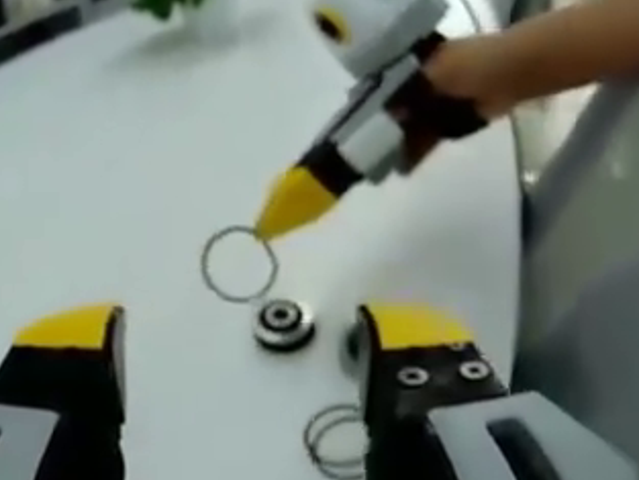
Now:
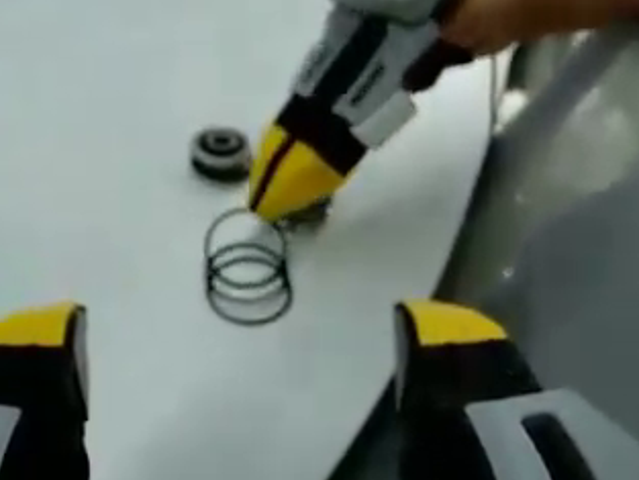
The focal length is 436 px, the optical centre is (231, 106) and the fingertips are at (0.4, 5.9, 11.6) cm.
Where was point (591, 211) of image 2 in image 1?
[628, 274]
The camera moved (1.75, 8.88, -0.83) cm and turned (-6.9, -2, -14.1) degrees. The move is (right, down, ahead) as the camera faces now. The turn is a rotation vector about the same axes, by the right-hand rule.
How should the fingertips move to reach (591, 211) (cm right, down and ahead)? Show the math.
In image 1: (628, 274)
Lens distortion: too large to triangulate
Depth ≈ 19.9 cm
Right of the camera ≈ 22.6 cm
Down from the camera ≈ 6.6 cm
From the fingertips = (right, down, depth) - fingertips = (22.6, 6.6, 19.9) - (0.4, 5.9, 11.6) = (22.2, 0.7, 8.3) cm
If I closed now, would that point be between the fingertips? no
